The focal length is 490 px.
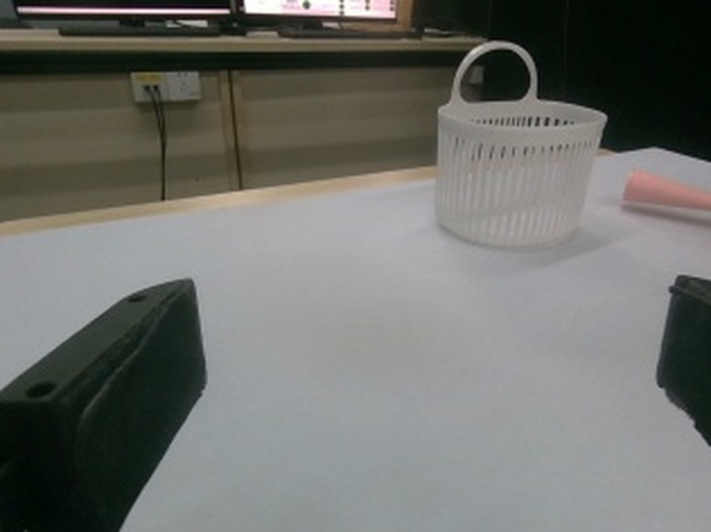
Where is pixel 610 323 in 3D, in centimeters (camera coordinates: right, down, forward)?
(15.3, 3.5, 28.5)

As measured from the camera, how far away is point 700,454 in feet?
0.657

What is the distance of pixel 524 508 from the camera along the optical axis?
0.593ft

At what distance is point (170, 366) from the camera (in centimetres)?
8.0

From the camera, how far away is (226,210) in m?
0.426

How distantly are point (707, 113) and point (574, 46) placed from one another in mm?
486

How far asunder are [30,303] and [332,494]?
9.01 inches

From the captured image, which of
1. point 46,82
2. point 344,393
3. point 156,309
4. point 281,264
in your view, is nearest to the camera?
point 156,309

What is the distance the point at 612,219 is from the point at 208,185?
128.1cm

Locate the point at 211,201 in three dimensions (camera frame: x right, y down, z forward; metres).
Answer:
(-0.149, -0.066, 0.515)

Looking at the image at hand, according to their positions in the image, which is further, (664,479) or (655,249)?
(655,249)

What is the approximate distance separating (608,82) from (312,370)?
134.9 centimetres

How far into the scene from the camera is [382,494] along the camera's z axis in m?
0.187

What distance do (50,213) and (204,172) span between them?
413 mm

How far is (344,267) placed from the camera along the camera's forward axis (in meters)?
0.344

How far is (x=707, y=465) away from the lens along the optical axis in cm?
19.5

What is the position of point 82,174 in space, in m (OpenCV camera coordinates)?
(-0.728, -0.244, 1.344)

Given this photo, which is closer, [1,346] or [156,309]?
[156,309]

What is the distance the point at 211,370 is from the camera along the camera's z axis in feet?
0.817

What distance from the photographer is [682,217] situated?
1.418 feet

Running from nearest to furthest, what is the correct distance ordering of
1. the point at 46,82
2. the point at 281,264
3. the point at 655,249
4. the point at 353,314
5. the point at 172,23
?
the point at 353,314
the point at 281,264
the point at 655,249
the point at 46,82
the point at 172,23

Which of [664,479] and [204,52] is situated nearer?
[664,479]

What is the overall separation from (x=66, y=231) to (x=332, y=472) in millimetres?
307
